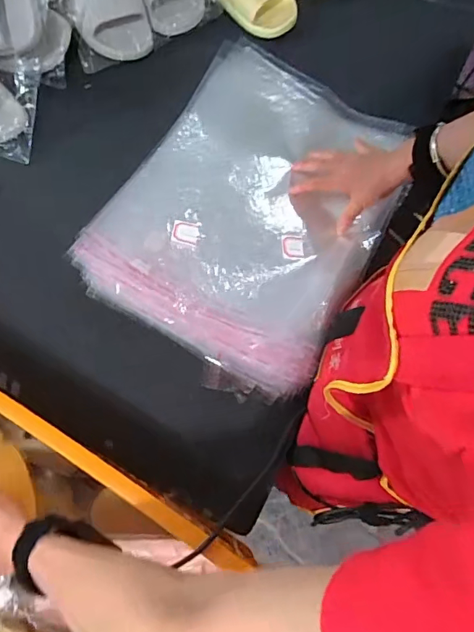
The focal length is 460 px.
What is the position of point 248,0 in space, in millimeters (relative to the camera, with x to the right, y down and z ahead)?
(16, -514, 764)

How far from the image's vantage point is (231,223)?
24.71 inches

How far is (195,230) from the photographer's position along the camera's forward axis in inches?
23.95

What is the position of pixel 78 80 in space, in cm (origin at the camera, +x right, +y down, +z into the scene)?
(-25.8, -37.9, 72.6)

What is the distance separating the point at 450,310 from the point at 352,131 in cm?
53.3

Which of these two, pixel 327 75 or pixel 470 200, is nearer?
pixel 470 200

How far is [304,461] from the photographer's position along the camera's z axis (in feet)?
1.745

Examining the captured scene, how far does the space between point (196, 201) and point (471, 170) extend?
0.404 m

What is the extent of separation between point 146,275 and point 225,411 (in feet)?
0.638

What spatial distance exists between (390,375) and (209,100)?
0.550m

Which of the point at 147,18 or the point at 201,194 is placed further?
the point at 147,18

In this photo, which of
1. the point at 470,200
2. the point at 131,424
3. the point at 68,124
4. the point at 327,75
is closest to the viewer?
the point at 470,200

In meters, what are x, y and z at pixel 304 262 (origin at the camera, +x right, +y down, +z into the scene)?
(0.086, -0.069, 0.613)

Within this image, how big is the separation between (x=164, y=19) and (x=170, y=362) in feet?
1.902

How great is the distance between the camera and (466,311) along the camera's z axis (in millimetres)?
217

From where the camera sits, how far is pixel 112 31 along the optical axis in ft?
2.384

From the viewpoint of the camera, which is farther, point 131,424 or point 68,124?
point 68,124

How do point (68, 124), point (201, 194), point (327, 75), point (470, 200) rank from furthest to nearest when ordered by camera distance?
1. point (327, 75)
2. point (68, 124)
3. point (201, 194)
4. point (470, 200)

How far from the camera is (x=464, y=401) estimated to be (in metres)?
0.210

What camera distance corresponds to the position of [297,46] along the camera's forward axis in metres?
0.816

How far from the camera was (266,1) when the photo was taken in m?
0.774

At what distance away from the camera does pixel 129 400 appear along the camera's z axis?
57.3cm

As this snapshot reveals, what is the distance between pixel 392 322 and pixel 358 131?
50.9 cm
